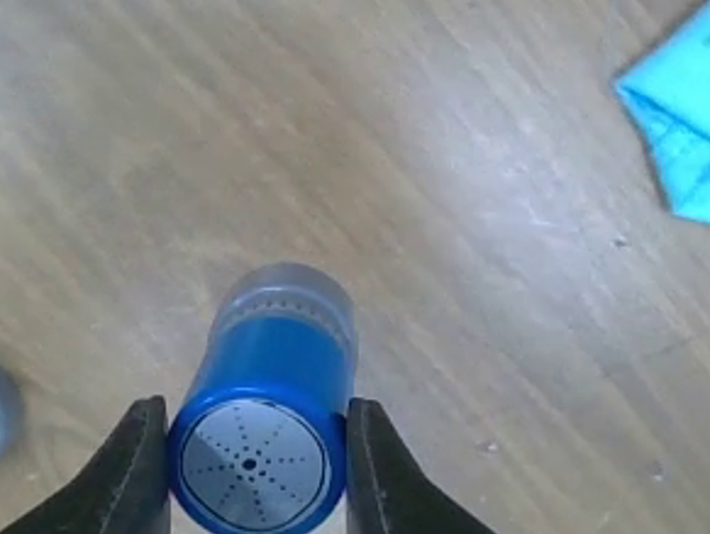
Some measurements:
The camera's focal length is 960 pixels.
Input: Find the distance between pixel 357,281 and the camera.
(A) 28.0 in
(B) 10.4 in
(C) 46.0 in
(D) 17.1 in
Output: (B) 10.4 in
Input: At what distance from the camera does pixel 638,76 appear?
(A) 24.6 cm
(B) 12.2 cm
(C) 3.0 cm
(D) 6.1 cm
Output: (A) 24.6 cm
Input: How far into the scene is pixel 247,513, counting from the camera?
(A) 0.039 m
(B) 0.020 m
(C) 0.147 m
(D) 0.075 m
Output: (C) 0.147 m
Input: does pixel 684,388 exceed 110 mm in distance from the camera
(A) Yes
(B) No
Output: (A) Yes
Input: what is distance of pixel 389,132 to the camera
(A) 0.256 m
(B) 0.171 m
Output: (A) 0.256 m
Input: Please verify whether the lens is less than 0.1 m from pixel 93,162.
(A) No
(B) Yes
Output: (A) No
